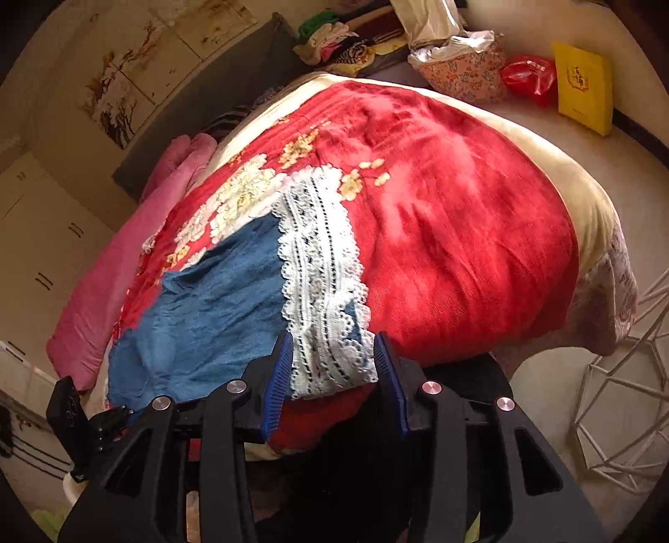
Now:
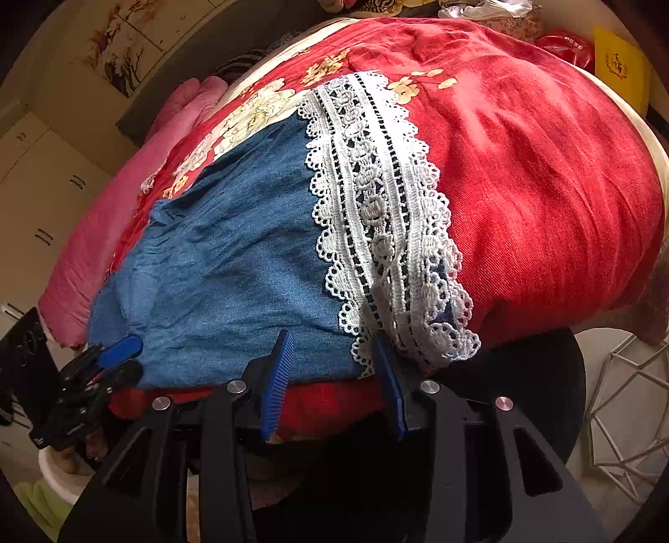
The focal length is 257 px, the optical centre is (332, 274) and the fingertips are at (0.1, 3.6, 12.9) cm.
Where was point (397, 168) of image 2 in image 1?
[333, 260]
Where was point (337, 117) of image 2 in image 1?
[299, 217]
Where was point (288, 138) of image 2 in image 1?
[266, 232]
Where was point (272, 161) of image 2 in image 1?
[256, 251]
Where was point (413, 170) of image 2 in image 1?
[342, 262]
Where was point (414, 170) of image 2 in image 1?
[343, 261]
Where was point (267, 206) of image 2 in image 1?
[256, 287]
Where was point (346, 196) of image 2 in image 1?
[303, 279]
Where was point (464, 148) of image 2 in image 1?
[381, 245]
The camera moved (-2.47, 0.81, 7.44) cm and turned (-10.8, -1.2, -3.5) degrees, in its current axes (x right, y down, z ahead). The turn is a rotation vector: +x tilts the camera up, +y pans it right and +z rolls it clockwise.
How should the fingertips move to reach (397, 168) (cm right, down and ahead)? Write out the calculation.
Match in image 1: (333, 260)
Lens distortion: too large to triangulate
Depth by eye ≈ 11.9 cm
Right of the camera ≈ 3.3 cm
Down from the camera ≈ -5.4 cm
Offset = (right, down, depth) − fingertips = (3.3, -5.4, 11.9) − (0.1, 3.6, 12.9) = (3.2, -9.0, -1.0) cm
Would closing now pinch that exact spot? no
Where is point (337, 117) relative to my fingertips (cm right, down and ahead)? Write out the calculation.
Match in image 1: (299, 217)
Lens distortion: too large to triangulate
Depth by eye ≈ 15.0 cm
Right of the camera ≈ 0.3 cm
Down from the camera ≈ -10.7 cm
Offset = (right, down, depth) − fingertips = (0.3, -10.7, 15.0) − (0.1, 3.6, 12.9) = (0.2, -14.3, 2.1) cm
Would closing now pinch that exact spot? no
